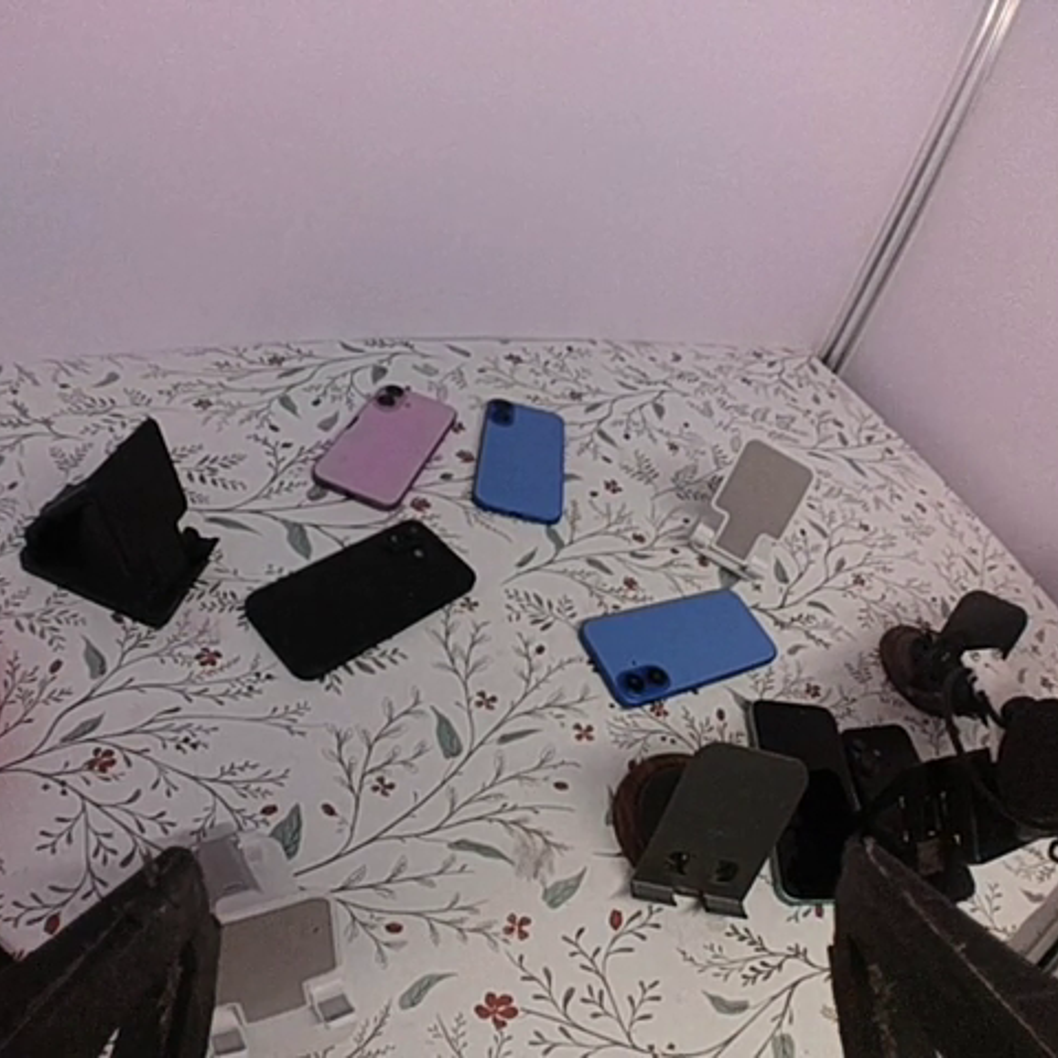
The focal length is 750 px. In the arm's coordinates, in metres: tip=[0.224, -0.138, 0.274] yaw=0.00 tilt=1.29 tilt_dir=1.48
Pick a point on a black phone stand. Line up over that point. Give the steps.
Black phone stand: pixel (109, 541)
Where the gripper would land: below the picture
Error right in the picture ~ -0.171 m
Error up in the picture ~ 0.228 m
Picture right, in the arm's axes = (cos(yaw), sin(yaw)) = (cos(0.00), sin(0.00)) = (1.000, 0.000)
Picture up, in the arm's axes = (-sin(yaw), cos(yaw)) = (0.000, 1.000)
Move = error right * picture right + error up * picture up = -0.171 * (1.000, 0.000) + 0.228 * (0.000, 1.000) = (-0.171, 0.228) m
Target = tip + move = (0.224, -0.138) + (-0.171, 0.228) = (0.053, 0.090) m
Distance to move = sqrt((-0.171)**2 + 0.228**2) = 0.285 m
Lined up already (within 0.02 m)? 0.285 >= 0.02, so no
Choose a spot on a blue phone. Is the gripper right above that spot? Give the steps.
Blue phone: pixel (655, 651)
Where the gripper would land: below the picture
Error right in the picture ~ 0.172 m
Error up in the picture ~ 0.275 m
Picture right, in the arm's axes = (cos(yaw), sin(yaw)) = (cos(0.00), sin(0.00)) = (1.000, 0.000)
Picture up, in the arm's axes = (-sin(yaw), cos(yaw)) = (0.000, 1.000)
Move = error right * picture right + error up * picture up = 0.172 * (1.000, 0.000) + 0.275 * (0.000, 1.000) = (0.172, 0.275) m
Target = tip + move = (0.224, -0.138) + (0.172, 0.275) = (0.396, 0.137) m
Distance to move = sqrt(0.172**2 + 0.275**2) = 0.324 m
Lined up (within 0.02 m)? 0.324 >= 0.02, so no
